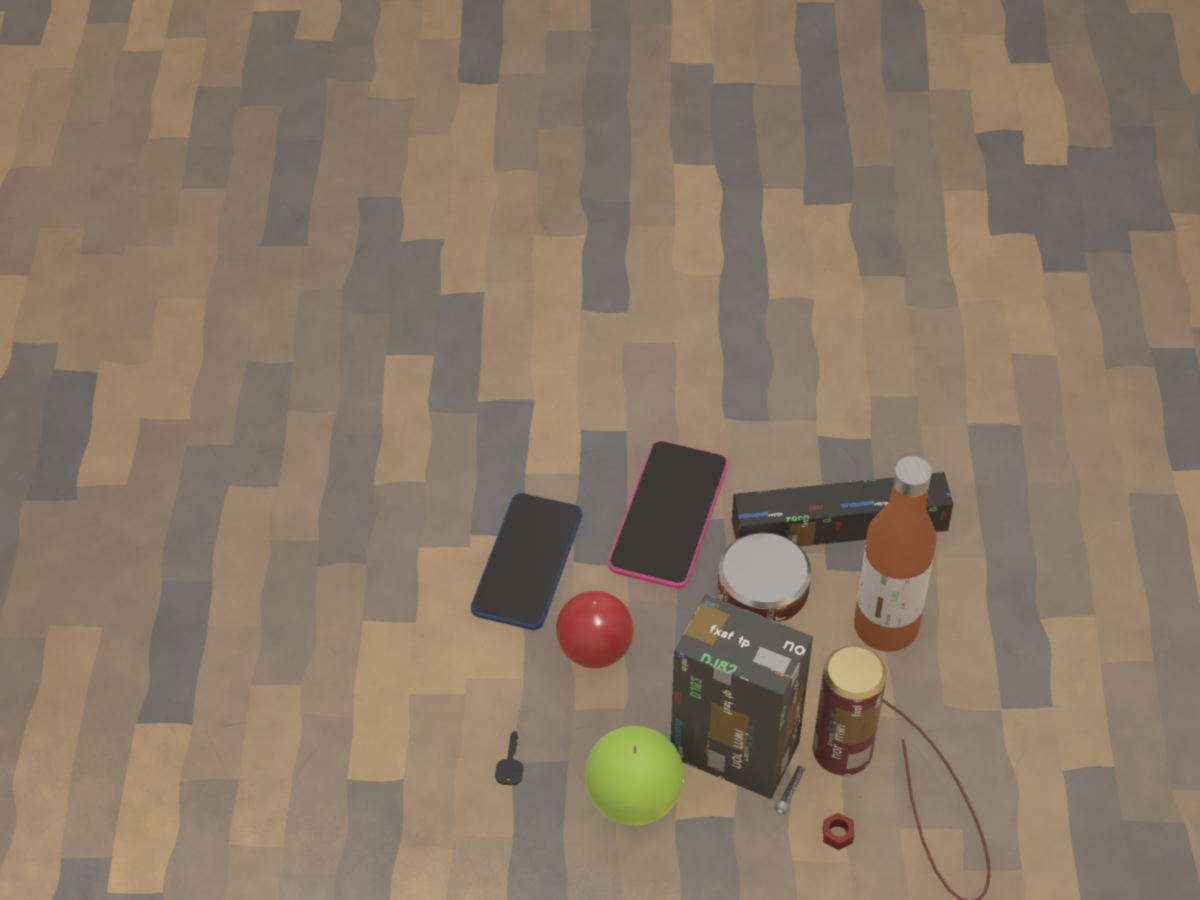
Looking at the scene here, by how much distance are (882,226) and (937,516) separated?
40.2 cm

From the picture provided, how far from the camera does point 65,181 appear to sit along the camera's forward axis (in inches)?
93.57

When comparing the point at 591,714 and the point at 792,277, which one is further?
the point at 792,277

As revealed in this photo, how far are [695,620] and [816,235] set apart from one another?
642mm

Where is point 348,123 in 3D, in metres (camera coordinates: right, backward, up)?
(-0.278, -2.430, 0.361)

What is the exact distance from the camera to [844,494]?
6.741 feet

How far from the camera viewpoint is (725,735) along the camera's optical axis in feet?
6.103

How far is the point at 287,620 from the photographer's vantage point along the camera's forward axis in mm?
2024

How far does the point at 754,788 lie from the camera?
1905 millimetres

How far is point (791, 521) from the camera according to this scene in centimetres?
203.8

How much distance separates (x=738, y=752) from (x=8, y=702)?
656mm

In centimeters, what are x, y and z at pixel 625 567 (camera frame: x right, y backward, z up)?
(2.4, -204.9, -10.9)

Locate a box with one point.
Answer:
(829, 510)

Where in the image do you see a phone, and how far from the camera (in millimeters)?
(526,561), 2054 millimeters

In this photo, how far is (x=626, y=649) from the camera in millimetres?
1965

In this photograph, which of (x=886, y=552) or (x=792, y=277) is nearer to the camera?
(x=886, y=552)

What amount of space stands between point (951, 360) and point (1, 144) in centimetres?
105.8

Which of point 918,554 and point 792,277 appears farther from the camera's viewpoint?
point 792,277

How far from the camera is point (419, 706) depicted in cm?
196.6
